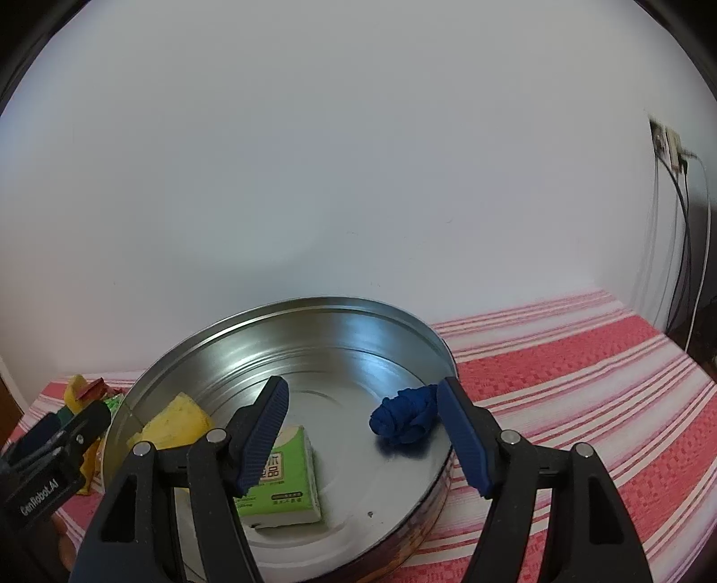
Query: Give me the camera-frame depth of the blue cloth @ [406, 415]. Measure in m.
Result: Approximately 0.160 m.
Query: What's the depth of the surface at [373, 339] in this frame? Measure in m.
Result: 0.231 m.
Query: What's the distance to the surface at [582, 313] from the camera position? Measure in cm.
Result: The depth is 26.0 cm.
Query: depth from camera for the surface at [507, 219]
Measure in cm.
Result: Maybe 26.7 cm.
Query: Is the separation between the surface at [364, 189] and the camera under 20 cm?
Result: no
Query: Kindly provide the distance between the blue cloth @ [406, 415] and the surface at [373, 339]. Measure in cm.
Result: About 8.4 cm, straight-line.
